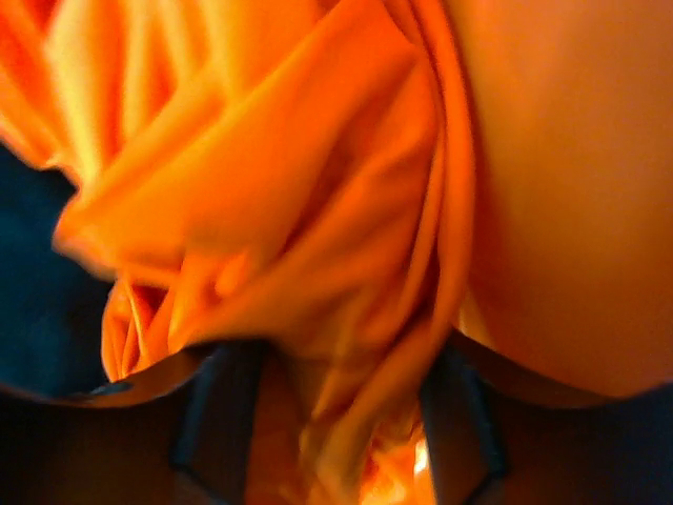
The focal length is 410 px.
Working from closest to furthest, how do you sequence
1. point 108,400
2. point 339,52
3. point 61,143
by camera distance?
1. point 108,400
2. point 339,52
3. point 61,143

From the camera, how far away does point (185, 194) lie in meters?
0.100

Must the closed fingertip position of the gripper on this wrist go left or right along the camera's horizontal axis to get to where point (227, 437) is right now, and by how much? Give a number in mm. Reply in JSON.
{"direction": "left", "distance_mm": 25}

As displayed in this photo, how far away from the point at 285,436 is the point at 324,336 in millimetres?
43

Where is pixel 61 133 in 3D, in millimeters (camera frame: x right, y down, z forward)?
(-86, -38, 126)

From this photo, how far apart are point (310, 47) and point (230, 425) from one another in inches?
3.61

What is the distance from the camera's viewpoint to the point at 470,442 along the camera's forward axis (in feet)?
0.257

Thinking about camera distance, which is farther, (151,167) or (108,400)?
(151,167)

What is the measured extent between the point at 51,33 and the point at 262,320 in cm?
10.0

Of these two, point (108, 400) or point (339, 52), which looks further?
point (339, 52)

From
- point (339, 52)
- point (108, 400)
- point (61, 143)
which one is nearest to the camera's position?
point (108, 400)

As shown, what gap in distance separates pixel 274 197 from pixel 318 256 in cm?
1.8

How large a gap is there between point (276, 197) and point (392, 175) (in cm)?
2.9

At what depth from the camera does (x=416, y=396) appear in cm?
12.1

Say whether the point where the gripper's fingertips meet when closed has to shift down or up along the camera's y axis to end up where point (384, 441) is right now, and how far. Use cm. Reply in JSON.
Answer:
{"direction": "down", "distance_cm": 4.1}

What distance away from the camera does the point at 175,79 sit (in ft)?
0.342

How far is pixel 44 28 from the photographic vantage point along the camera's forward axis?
0.378ft

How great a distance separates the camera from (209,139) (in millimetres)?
98

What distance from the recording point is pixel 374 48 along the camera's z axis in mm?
95

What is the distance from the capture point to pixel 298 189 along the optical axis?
0.323ft

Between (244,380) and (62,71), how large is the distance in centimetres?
10.1

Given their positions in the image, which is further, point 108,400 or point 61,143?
point 61,143

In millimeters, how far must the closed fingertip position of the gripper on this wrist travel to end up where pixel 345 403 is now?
39

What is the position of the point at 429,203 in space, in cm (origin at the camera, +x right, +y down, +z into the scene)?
(2.3, -1.4, 10.5)

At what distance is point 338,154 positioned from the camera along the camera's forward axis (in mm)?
100

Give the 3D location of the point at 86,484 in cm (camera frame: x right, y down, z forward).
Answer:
(-3.1, 2.8, 5.0)

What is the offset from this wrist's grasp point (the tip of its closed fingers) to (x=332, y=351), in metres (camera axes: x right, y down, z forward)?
(0.000, 0.006, -0.039)
